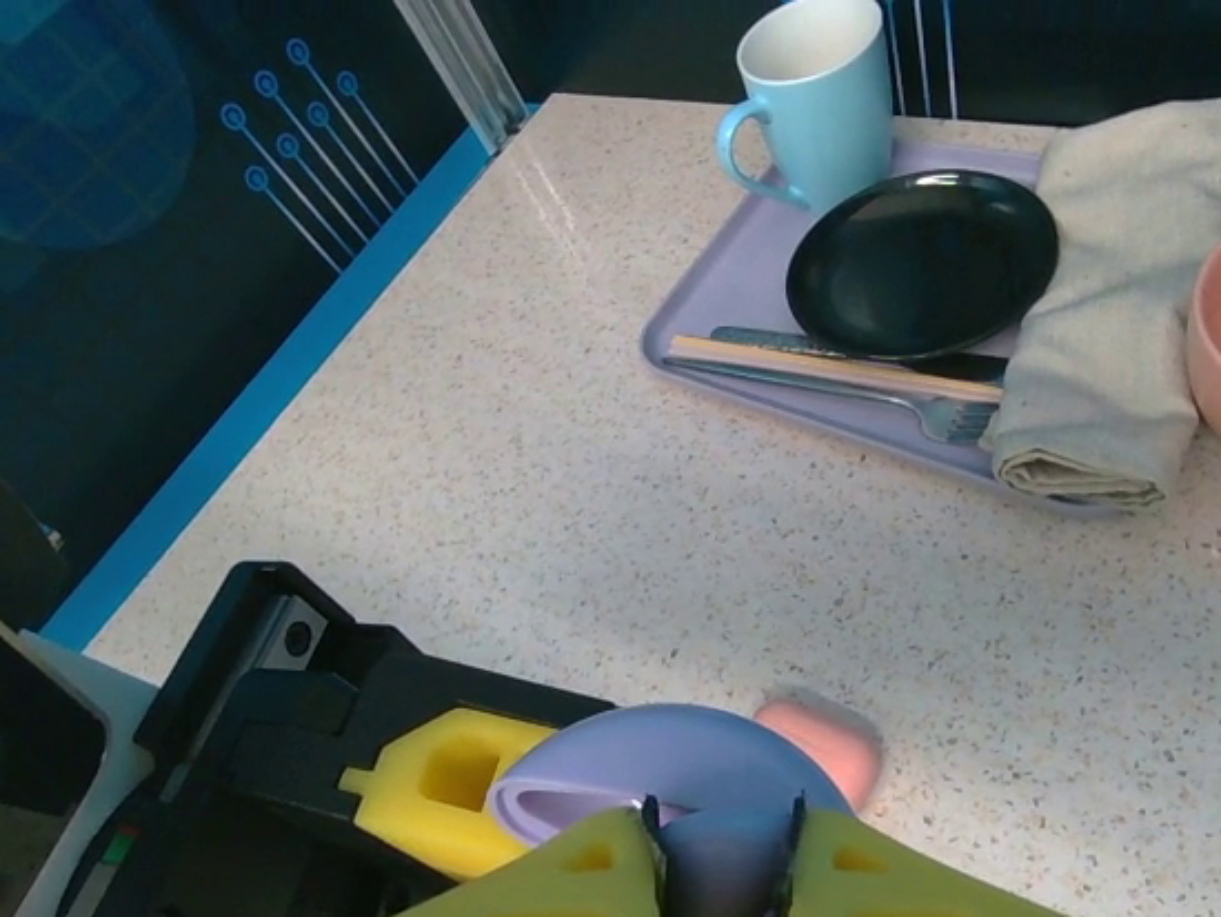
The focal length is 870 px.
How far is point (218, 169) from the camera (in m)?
0.630
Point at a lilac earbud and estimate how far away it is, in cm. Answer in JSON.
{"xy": [727, 867], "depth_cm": 8.6}
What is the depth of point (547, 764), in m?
0.103
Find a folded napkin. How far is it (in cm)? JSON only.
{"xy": [1122, 289], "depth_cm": 42.1}
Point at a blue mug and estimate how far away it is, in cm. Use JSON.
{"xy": [811, 101], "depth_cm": 47.6}
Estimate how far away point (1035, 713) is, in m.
0.366
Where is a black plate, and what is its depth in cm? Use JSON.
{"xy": [922, 263], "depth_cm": 49.5}
